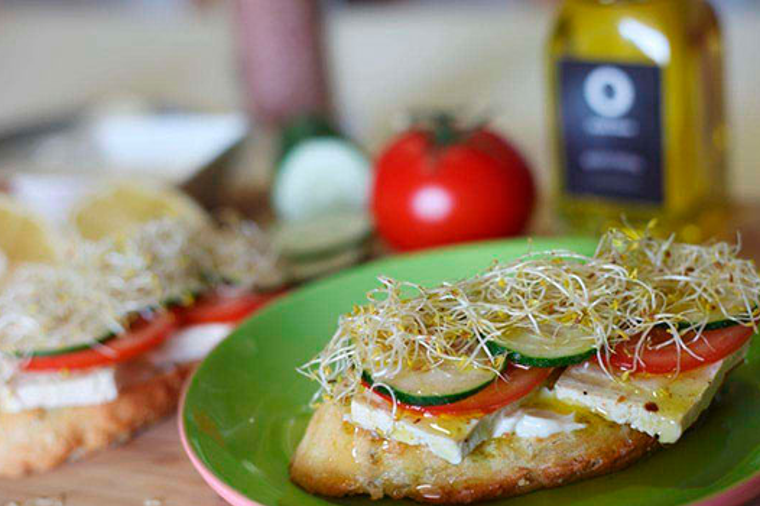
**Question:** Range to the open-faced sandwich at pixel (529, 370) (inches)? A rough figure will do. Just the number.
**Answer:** 16

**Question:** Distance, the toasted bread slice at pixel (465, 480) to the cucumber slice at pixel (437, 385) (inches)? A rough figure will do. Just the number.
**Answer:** 1

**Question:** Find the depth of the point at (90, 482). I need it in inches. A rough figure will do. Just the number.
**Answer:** 18

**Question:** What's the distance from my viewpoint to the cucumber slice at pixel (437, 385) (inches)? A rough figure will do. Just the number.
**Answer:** 15

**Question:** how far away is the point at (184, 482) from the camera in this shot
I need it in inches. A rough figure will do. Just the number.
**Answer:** 17

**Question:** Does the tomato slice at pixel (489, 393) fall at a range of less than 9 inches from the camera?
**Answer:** nope

